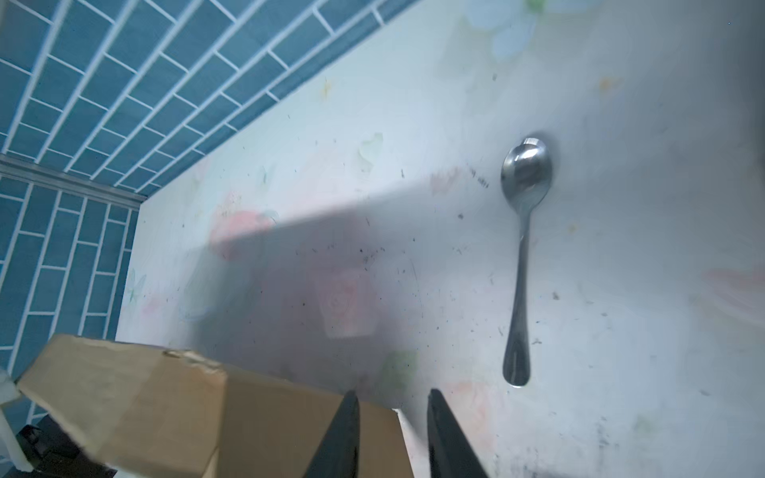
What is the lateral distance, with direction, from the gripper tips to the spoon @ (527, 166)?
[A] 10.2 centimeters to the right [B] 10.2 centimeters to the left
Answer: A
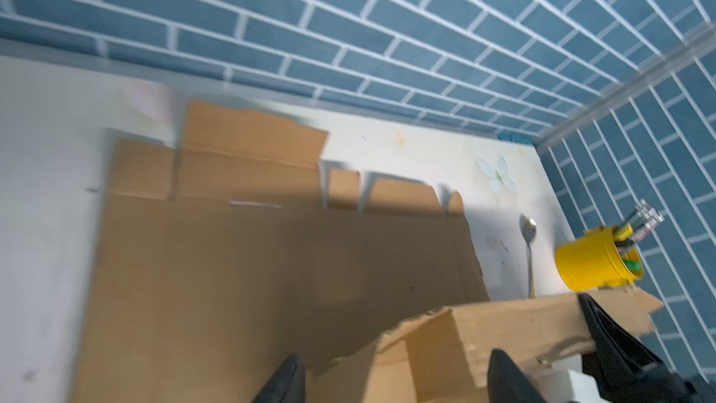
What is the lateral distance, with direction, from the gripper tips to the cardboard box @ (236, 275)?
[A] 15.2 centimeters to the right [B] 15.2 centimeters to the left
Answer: B
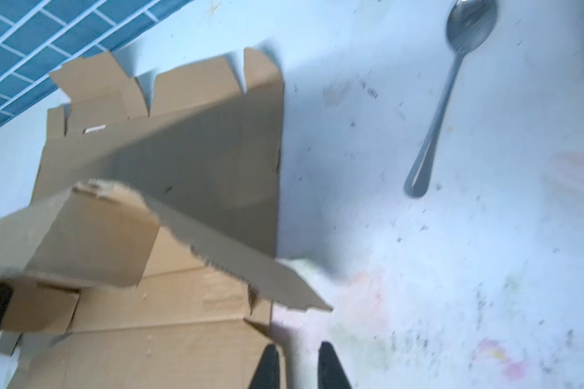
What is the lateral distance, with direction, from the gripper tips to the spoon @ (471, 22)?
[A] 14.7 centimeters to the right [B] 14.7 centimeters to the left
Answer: A
